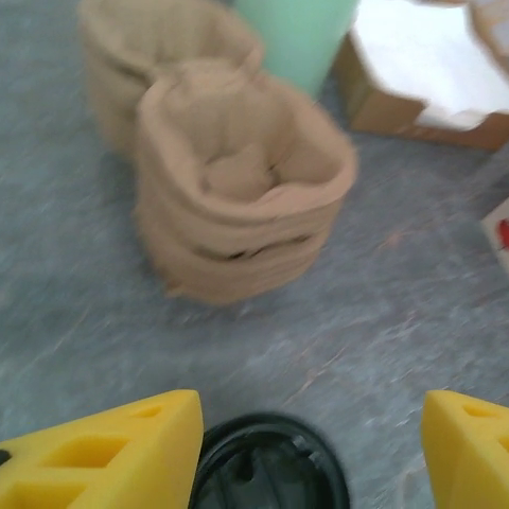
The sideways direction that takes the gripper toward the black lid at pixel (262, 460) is left.
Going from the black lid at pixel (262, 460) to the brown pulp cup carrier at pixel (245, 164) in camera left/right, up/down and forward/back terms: 1.6 cm left, 16.7 cm up and 4.9 cm forward.
